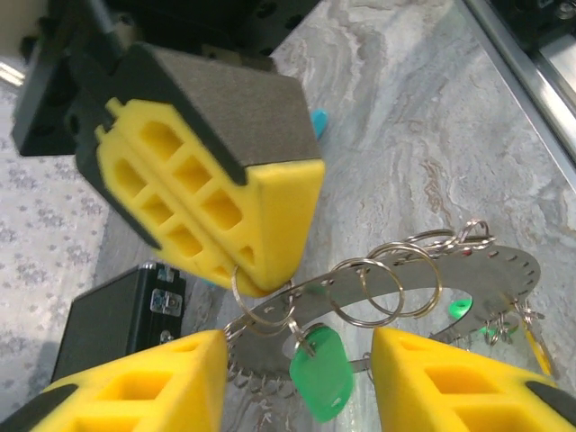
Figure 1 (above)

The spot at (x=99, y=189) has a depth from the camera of 0.11m.
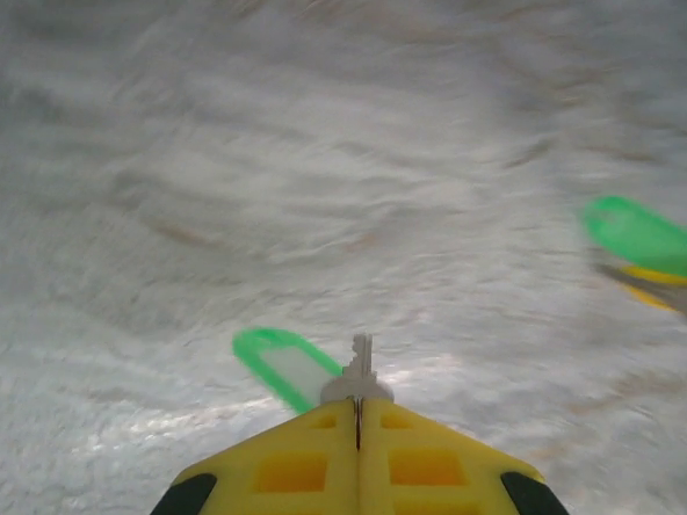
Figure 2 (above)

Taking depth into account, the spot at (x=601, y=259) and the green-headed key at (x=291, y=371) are 0.14m apart.
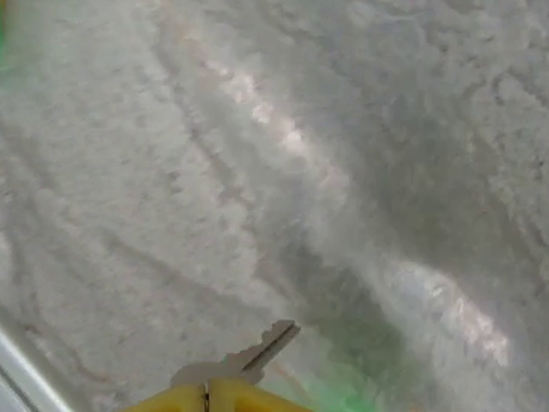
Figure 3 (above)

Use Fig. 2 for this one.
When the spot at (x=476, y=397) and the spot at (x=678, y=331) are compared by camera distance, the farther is the spot at (x=678, y=331).
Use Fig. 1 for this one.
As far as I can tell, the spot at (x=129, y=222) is 0.11m from the camera.
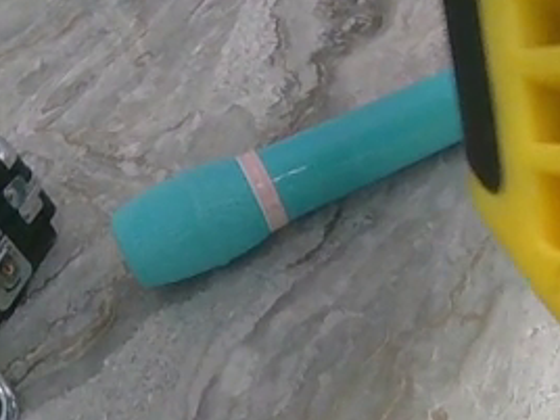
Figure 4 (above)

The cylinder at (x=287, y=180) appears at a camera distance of 0.36m.
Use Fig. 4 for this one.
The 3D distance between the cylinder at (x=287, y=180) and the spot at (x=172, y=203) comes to 0.05m.
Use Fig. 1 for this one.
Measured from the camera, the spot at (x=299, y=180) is 0.10m away.
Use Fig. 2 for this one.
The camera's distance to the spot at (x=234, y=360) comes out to 0.16m.
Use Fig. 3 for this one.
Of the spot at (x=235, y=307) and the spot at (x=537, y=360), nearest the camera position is the spot at (x=537, y=360).
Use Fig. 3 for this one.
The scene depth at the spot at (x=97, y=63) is 0.13m.
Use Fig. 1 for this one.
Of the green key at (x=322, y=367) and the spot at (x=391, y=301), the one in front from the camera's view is the green key at (x=322, y=367).
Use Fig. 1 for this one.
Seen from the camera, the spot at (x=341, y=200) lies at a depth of 0.36m.
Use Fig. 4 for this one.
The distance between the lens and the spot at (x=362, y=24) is 0.48m.
